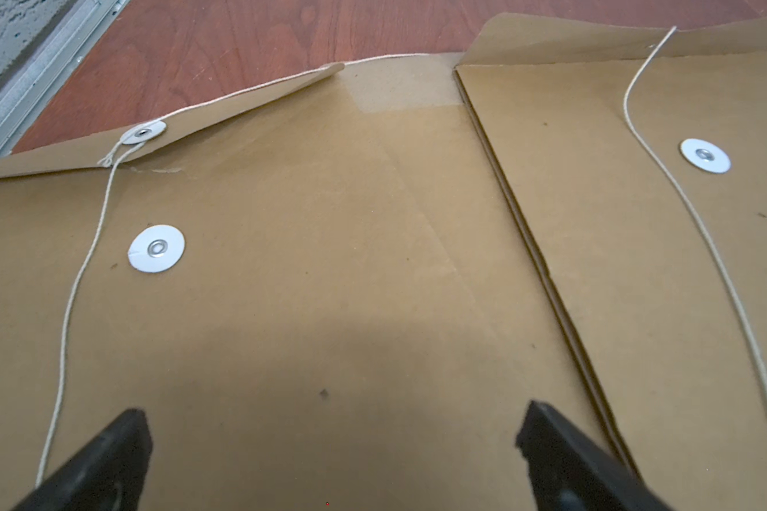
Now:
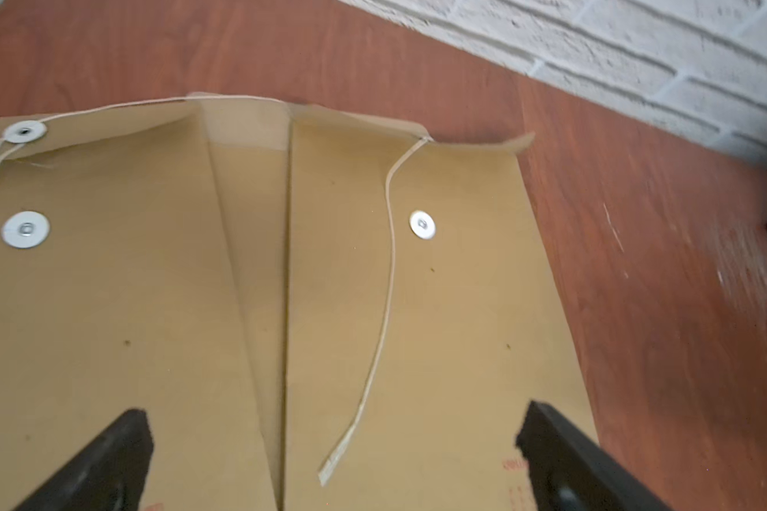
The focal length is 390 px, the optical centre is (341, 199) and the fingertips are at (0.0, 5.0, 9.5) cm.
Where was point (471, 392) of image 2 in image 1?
out of view
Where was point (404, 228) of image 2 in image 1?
[680, 164]
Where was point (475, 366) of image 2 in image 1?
out of view
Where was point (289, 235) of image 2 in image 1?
[513, 199]
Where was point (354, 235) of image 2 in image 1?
[609, 185]
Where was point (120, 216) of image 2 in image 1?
[273, 212]
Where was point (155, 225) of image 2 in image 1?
[321, 216]
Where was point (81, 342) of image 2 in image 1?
[253, 399]
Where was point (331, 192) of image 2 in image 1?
[548, 135]
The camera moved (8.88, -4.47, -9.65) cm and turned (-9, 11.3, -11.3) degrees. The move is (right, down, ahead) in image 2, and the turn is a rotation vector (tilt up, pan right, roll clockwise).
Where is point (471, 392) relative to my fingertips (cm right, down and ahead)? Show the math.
Same point in image 1: out of view, so can't triangulate
Depth by eye ≈ 29.1 cm
Right of the camera ≈ 9.7 cm
Down from the camera ≈ 13.5 cm
Offset = (right, down, depth) - fingertips = (9.7, 13.5, 29.1) - (0.0, 5.0, 9.5) = (9.7, 8.5, 19.6) cm
Is that point where the fingertips would close? no
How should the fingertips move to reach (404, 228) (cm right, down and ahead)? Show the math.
Same point in image 1: (680, 164)
Lens distortion: small
Without the rotation = (680, 164) rotated by (9, -11.3, 11.3) degrees = (573, 163)
Parallax in x = 573 - 404 = 169 px
Pixels from centre = 573 - 341 = 232 px
Depth = (focal length × move right - pixels from centre × move ahead) / parallax = (390 × 8.88 - 232 × (-9.65)) / 169 = (3463.2 - (-2238.8)) / 169 = 5702 / 169 = 33.7 cm
Right of the camera ≈ 5.5 cm
Down from the camera ≈ 2.3 cm
Offset = (right, down, depth) - fingertips = (5.5, 2.3, 33.7) - (0.0, 5.0, 9.5) = (5.5, -2.7, 24.2) cm
Is that point where the fingertips would close? no
